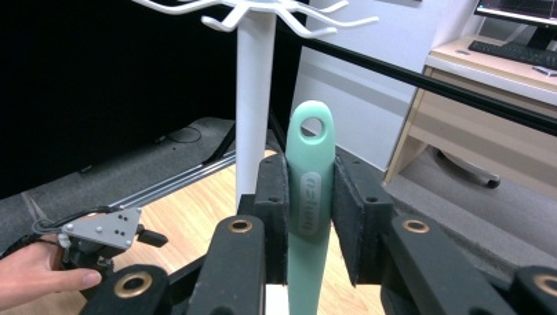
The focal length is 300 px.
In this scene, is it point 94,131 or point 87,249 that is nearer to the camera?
point 87,249

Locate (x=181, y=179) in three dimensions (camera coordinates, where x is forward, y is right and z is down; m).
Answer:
(1.587, -0.513, 0.117)

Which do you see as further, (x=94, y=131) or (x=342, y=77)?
(x=342, y=77)

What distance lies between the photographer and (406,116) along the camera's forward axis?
4.730ft

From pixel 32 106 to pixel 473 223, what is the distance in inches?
78.52

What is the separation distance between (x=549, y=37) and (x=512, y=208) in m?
0.859

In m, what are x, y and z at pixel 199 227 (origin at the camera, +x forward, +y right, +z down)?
(0.545, -0.144, 0.128)

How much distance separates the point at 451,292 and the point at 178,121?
1.743 metres

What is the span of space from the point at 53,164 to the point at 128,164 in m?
0.374

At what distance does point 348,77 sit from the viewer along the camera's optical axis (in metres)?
1.578

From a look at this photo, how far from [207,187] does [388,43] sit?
1146 mm

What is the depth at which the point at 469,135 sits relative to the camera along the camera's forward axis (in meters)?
1.295

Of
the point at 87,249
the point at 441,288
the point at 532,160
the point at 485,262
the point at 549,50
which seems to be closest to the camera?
the point at 441,288

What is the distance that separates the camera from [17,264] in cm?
32.3

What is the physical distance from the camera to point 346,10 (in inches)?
56.79

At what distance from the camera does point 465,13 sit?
1380 mm

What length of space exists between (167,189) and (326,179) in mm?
1548

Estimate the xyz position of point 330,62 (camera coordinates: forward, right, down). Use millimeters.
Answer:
(1618, 280, -515)

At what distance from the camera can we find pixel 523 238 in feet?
4.617

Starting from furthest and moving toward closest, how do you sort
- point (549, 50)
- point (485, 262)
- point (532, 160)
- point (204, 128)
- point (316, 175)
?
point (204, 128) > point (549, 50) > point (485, 262) > point (532, 160) > point (316, 175)

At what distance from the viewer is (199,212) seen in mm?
576

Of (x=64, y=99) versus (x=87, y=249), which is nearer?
(x=87, y=249)

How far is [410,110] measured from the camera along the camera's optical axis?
56.31 inches
